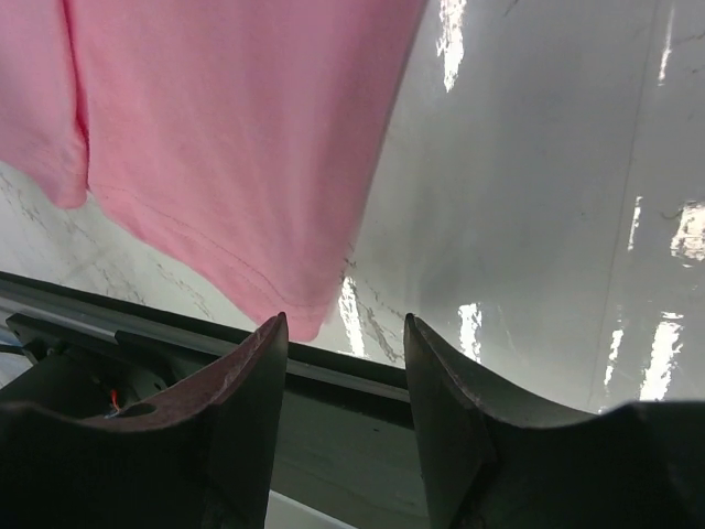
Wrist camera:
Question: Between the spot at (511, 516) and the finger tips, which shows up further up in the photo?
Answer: the finger tips

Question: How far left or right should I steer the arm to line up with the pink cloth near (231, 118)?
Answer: 38 millimeters to the left

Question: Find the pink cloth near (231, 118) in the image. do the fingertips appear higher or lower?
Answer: lower

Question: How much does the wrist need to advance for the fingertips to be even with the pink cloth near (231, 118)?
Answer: 52 millimeters

